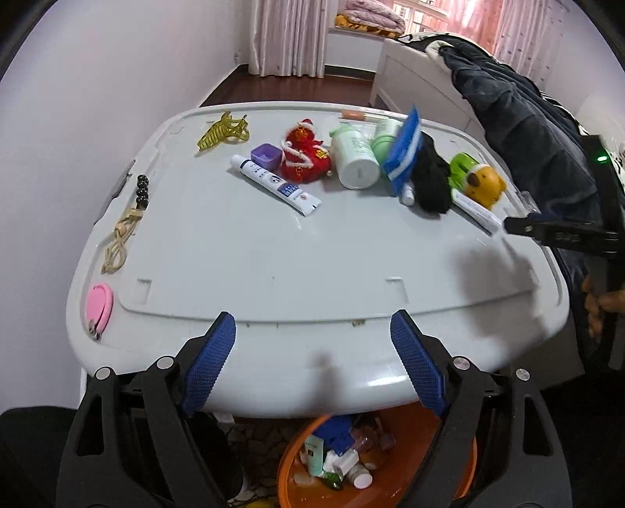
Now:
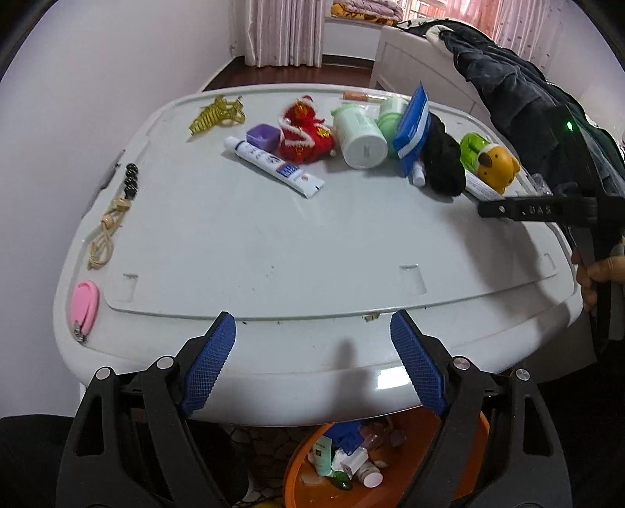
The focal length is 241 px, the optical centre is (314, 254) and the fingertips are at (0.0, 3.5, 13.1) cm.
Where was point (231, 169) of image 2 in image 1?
[236, 185]
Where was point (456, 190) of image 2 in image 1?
[443, 209]
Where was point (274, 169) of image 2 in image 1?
[276, 188]
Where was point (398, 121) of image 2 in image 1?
[390, 144]
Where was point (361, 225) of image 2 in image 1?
[352, 241]
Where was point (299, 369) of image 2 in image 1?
[294, 367]
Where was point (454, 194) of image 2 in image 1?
[442, 211]
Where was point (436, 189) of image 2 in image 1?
[425, 207]
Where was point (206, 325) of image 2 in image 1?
[208, 325]
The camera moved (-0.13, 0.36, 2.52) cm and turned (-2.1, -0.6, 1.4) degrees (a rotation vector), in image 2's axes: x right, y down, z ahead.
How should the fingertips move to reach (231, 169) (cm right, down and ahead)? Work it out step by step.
Match in image 1: (236, 185)
Lens distortion: too large to triangulate
Estimated depth: about 22.5 cm
Right of the camera: about -8.4 cm
Down from the camera: about -8.6 cm
From the fingertips = (right, down, depth) - fingertips = (-8.4, -8.6, 22.5) - (0.0, 3.5, 13.1) = (-8.4, -12.1, 9.4) cm
Between the fingers? no
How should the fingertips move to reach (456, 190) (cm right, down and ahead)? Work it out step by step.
Match in image 1: (443, 209)
Lens distortion: too large to triangulate
Estimated depth: about 21.6 cm
Right of the camera: about 15.0 cm
Down from the camera: about -6.7 cm
From the fingertips = (right, down, depth) - fingertips = (15.0, -6.7, 21.6) - (0.0, 3.5, 13.1) = (15.0, -10.2, 8.5) cm
Between the fingers? no
